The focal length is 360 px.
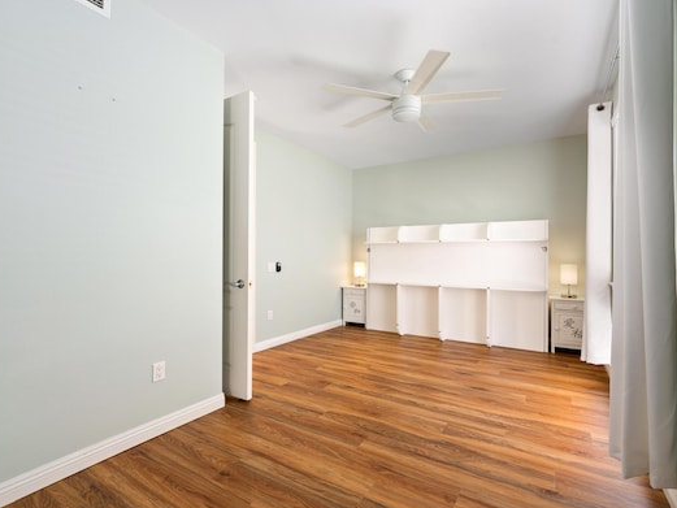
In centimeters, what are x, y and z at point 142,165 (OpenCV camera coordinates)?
(-117, -52, 213)

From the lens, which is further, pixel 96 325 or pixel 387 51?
pixel 387 51

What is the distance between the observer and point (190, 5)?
2.16 m

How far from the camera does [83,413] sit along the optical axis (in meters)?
1.83

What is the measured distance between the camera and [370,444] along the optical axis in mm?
2064

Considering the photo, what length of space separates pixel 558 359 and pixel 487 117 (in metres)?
2.73

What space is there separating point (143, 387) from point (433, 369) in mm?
2509

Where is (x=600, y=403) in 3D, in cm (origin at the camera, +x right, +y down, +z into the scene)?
(195, 111, 269)

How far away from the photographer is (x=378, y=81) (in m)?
3.06

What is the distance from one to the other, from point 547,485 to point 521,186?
3.96 meters

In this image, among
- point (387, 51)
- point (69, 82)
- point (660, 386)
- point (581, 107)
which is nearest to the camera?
point (660, 386)

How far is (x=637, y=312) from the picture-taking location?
1.58m

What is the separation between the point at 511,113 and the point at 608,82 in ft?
2.77

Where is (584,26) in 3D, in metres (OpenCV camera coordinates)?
(1.59, -1.47, 2.35)

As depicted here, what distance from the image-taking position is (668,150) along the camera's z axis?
4.67 feet

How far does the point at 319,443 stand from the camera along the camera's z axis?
6.80 feet

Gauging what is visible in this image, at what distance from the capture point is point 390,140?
4642 millimetres

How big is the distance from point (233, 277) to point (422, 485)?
1848mm

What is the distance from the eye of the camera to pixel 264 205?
4.37 meters

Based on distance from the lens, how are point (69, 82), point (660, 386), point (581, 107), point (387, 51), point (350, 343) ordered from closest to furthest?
1. point (660, 386)
2. point (69, 82)
3. point (387, 51)
4. point (581, 107)
5. point (350, 343)

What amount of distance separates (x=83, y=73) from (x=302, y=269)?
11.2 feet

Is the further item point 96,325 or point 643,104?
point 96,325

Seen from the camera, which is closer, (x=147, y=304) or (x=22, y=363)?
(x=22, y=363)
